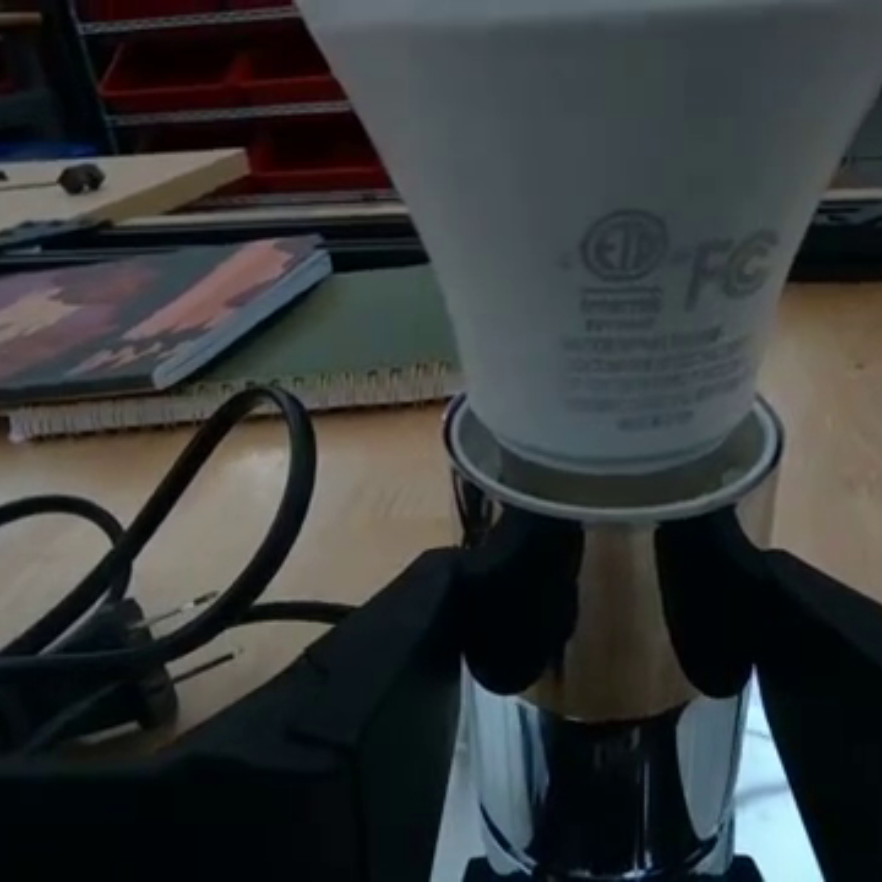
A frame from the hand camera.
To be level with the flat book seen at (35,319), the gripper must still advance 0.231 m.
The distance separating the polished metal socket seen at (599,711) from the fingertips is 0.021 m.
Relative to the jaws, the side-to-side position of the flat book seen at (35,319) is 0.220 m left.
